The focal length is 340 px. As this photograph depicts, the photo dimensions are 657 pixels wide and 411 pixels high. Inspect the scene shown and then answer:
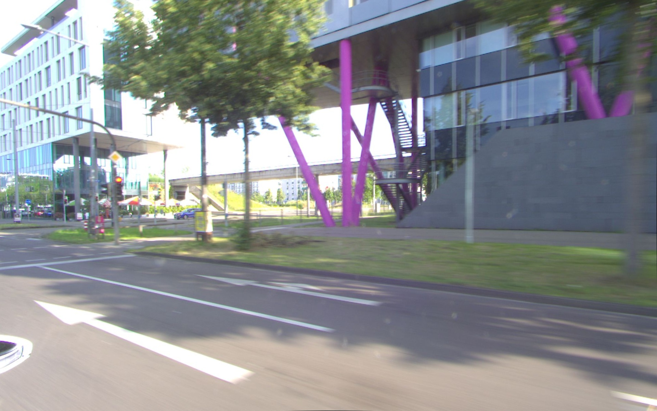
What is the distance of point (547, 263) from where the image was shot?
8.89 m

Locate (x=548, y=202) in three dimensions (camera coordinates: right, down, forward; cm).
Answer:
(1047, -41, 1605)

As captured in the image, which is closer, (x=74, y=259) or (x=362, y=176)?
(x=74, y=259)

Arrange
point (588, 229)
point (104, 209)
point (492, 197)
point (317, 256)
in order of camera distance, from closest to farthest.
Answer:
point (317, 256) < point (588, 229) < point (492, 197) < point (104, 209)

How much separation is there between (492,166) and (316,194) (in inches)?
441

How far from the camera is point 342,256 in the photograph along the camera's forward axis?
1034 cm

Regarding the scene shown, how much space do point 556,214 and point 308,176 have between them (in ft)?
48.6

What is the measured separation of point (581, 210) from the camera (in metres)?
15.4

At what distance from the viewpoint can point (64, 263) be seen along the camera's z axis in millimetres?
10140

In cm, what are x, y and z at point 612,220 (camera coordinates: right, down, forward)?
(1249, 36, 1479)

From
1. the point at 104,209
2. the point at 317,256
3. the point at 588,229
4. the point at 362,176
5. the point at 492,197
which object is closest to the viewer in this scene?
the point at 317,256

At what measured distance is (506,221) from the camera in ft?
56.0

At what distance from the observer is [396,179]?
23.1 metres

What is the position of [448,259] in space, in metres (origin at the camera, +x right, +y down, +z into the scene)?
(3.38, 1.29, 9.51)

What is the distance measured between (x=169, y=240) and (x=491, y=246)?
44.9ft

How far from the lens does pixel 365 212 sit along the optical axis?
41.3 metres

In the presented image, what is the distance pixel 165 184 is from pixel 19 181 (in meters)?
27.1

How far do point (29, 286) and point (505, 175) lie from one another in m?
18.5

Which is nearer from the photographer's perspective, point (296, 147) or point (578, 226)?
point (578, 226)

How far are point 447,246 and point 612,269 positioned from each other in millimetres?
4494

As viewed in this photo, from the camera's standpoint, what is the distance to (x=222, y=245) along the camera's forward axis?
12.9m

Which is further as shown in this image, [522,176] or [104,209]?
[104,209]

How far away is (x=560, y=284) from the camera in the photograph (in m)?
6.51
